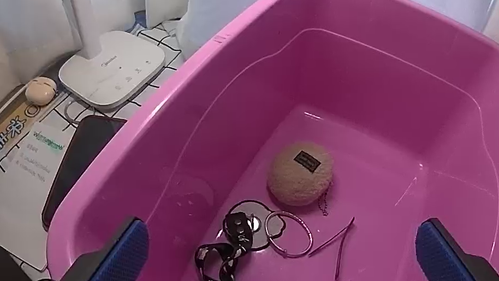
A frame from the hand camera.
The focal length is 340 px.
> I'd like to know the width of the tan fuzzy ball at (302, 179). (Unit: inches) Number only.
2.7
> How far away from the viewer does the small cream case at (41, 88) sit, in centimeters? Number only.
39.7
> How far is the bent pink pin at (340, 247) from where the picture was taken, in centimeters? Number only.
33.1
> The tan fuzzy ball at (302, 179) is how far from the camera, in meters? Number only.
0.333
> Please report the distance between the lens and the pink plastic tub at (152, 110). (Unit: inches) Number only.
7.1
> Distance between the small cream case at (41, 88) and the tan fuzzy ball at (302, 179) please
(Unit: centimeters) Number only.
39.3
